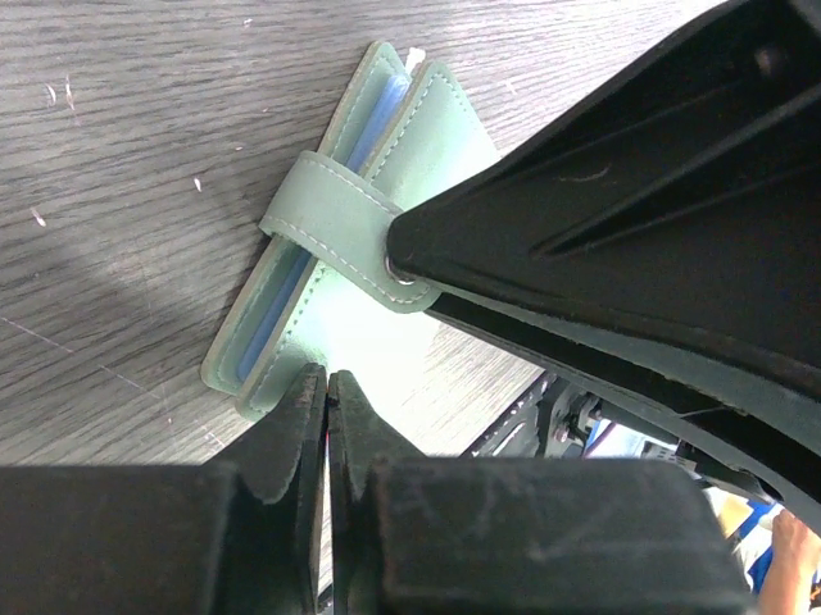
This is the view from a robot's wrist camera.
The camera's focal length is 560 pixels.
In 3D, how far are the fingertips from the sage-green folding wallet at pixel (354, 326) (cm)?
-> 1.6cm
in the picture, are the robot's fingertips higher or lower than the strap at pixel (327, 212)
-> lower
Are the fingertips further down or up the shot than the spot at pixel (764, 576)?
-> up
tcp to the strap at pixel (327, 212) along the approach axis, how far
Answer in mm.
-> 17mm
